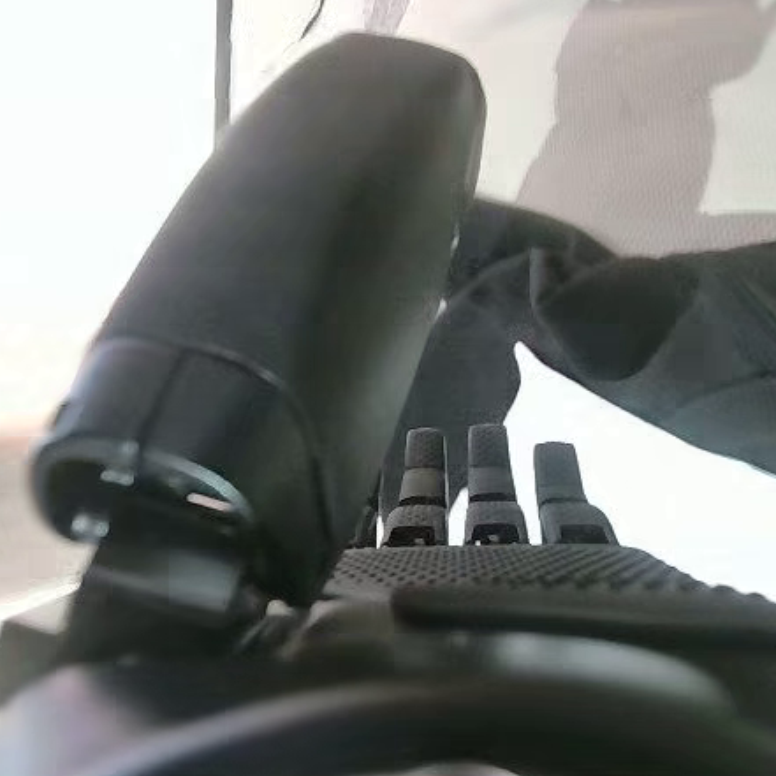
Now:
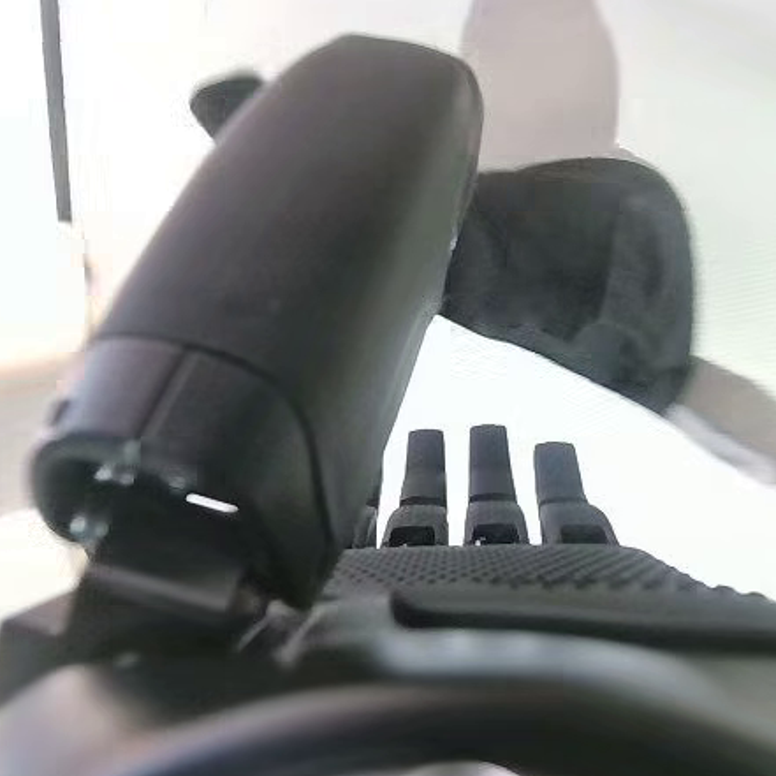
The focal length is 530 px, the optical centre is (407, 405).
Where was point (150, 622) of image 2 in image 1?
on the gripper
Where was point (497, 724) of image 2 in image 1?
on the gripper
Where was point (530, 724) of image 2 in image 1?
on the gripper
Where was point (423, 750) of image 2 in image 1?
on the gripper
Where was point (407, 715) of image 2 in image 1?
on the gripper
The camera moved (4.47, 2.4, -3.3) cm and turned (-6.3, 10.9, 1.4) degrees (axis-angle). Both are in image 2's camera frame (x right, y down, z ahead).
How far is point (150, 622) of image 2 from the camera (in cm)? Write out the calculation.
Match in image 1: it moves with the camera, so can't triangulate
Depth by eye ≈ 4.9 cm
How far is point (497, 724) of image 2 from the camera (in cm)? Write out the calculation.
Match in image 1: it moves with the camera, so can't triangulate
Depth by eye ≈ 4.5 cm
